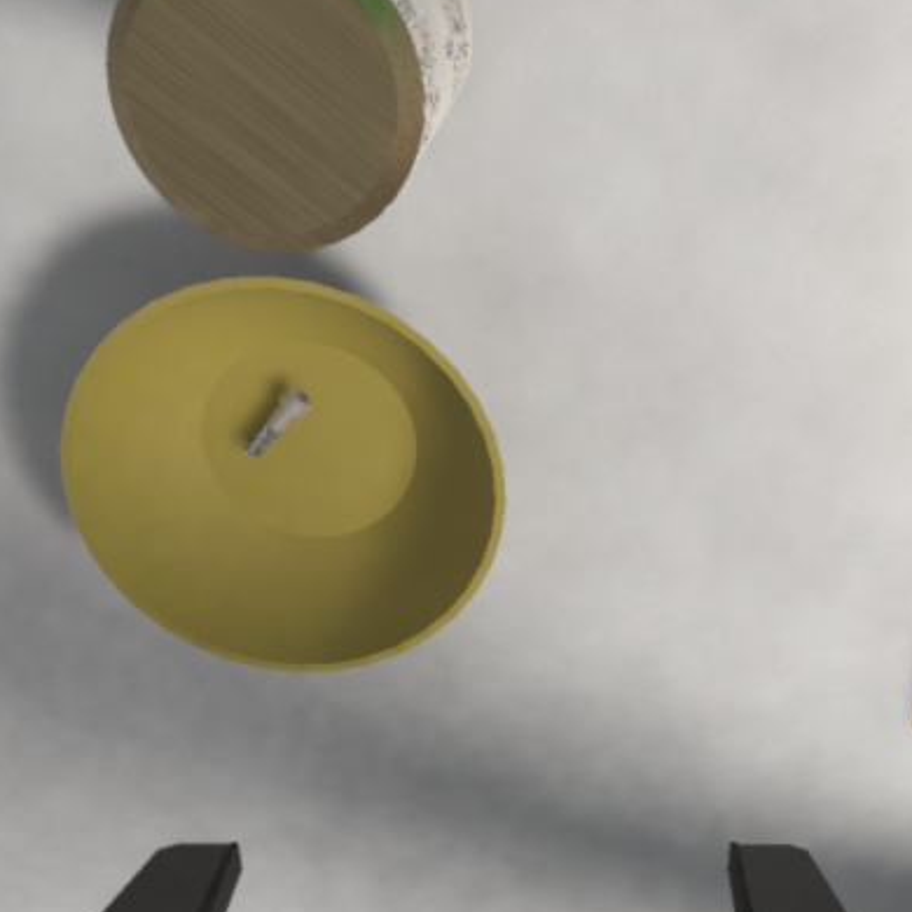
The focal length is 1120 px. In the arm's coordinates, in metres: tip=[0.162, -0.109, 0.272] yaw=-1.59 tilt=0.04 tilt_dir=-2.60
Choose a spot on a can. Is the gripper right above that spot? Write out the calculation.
Can: at (284, 94)
Where the gripper would land: (530, 262)
Offset right in the image ~ -0.036 m
Offset up in the image ~ 0.063 m
Image right, in the arm's axes = (cos(yaw), sin(yaw)) = (cos(-1.59), sin(-1.59)) = (-0.019, -1.000)
Image up, in the arm's axes = (-sin(yaw), cos(yaw)) = (1.000, -0.019)
Move = offset right * image right + offset up * image up = -0.036 * (-0.019, -1.000) + 0.063 * (1.000, -0.019) = (0.064, 0.035) m
Goal = tip + move = (0.162, -0.109) + (0.064, 0.035) = (0.226, -0.074) m
Distance to move = sqrt(0.064**2 + 0.035**2) = 0.073 m
Lined up (within 0.02 m)? 0.073 >= 0.02, so no
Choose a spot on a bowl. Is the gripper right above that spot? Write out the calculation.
Bowl: at (300, 515)
Where the gripper would land: (530, 262)
Offset right in the image ~ -0.077 m
Offset up in the image ~ -0.083 m
Image right, in the arm's axes = (cos(yaw), sin(yaw)) = (cos(-1.59), sin(-1.59)) = (-0.019, -1.000)
Image up, in the arm's axes = (-sin(yaw), cos(yaw)) = (1.000, -0.019)
Move = offset right * image right + offset up * image up = -0.077 * (-0.019, -1.000) + (-0.083) * (1.000, -0.019) = (-0.082, 0.079) m
Goal = tip + move = (0.162, -0.109) + (-0.082, 0.079) = (0.080, -0.030) m
Distance to move = sqrt((-0.082)**2 + 0.079**2) = 0.114 m
Lined up (within 0.02 m)? 0.114 >= 0.02, so no
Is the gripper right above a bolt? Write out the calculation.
Bolt: at (279, 419)
Where the gripper would land: (530, 262)
Offset right in the image ~ -0.077 m
Offset up in the image ~ -0.045 m
Image right, in the arm's axes = (cos(yaw), sin(yaw)) = (cos(-1.59), sin(-1.59)) = (-0.019, -1.000)
Image up, in the arm's axes = (-sin(yaw), cos(yaw)) = (1.000, -0.019)
Move = offset right * image right + offset up * image up = -0.077 * (-0.019, -1.000) + (-0.045) * (1.000, -0.019) = (-0.044, 0.078) m
Goal = tip + move = (0.162, -0.109) + (-0.044, 0.078) = (0.118, -0.031) m
Distance to move = sqrt((-0.044)**2 + 0.078**2) = 0.090 m
Lined up (within 0.02 m)? 0.090 >= 0.02, so no
